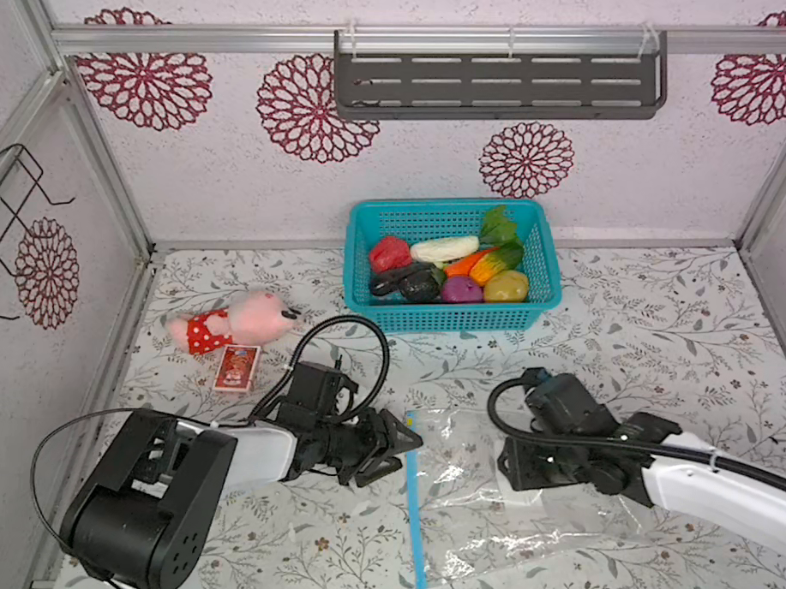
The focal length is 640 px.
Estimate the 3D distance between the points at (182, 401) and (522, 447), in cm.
56.0
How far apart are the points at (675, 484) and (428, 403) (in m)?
0.495
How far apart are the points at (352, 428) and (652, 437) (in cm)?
39.4
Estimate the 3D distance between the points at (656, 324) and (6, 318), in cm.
97.8
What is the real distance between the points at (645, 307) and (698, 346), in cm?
11.2
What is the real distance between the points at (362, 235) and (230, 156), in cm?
26.9
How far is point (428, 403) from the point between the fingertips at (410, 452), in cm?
10.7
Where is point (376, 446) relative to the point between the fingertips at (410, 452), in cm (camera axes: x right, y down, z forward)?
-4.2, -3.1, -10.0
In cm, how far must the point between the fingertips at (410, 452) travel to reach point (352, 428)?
11.9
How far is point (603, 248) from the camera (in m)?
1.235
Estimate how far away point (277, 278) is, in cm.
118.8
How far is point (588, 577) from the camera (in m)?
0.847
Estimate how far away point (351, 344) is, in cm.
108.9
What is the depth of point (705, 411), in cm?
100.7
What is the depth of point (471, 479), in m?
0.936
